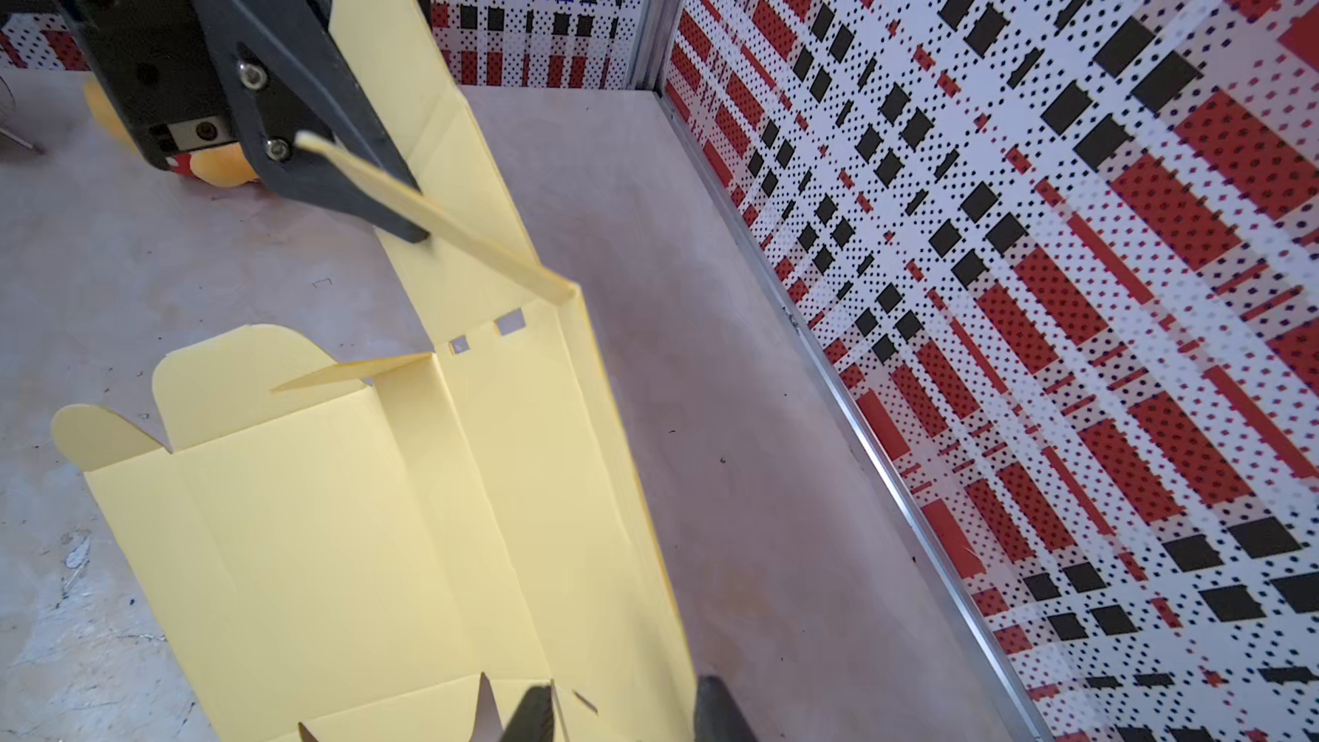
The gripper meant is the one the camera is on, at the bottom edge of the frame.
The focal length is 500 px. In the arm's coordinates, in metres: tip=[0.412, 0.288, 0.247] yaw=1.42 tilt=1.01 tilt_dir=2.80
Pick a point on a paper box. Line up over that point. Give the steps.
Paper box: at (329, 538)
Spot straight below the gripper: (503, 729)
Error right in the image ≈ -0.091 m
Error up in the image ≈ 0.068 m
Image right, in the arm's axes = (cos(yaw), sin(yaw)) = (cos(1.42), sin(1.42)) = (0.150, 0.989)
Image up, in the arm's axes = (-sin(yaw), cos(yaw)) = (-0.989, 0.150)
Move = error right * image right + error up * image up = -0.091 * (0.150, 0.989) + 0.068 * (-0.989, 0.150) = (-0.081, -0.080) m
Goal = tip + move = (0.412, 0.288) + (-0.081, -0.080) = (0.331, 0.208) m
Distance to move = sqrt((-0.081)^2 + (-0.080)^2) = 0.114 m
Already lined up (within 0.02 m)? 0.114 >= 0.02, so no
